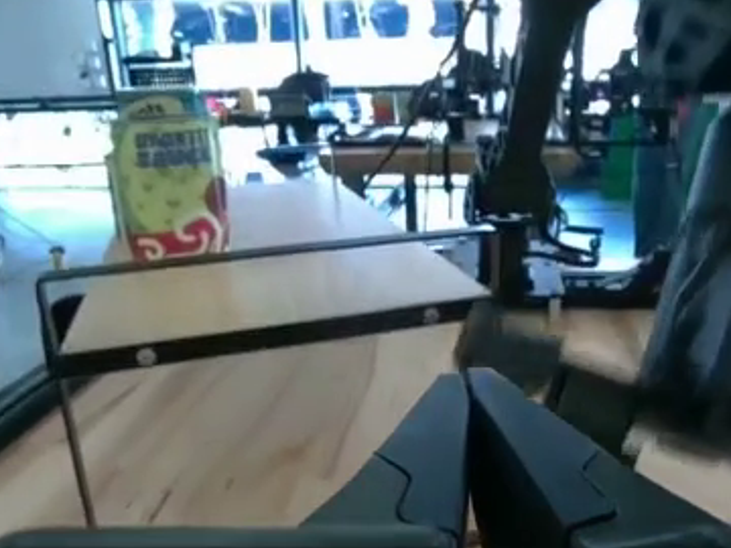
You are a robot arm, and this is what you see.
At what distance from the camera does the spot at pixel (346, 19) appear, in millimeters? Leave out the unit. 4017
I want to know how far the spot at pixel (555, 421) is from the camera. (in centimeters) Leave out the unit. 8.4
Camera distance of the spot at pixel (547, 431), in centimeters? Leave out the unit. 8.0
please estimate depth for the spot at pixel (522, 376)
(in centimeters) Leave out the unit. 21.3
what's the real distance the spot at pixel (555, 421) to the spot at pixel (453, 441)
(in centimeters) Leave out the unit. 1.5
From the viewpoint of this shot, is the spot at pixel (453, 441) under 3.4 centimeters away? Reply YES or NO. NO
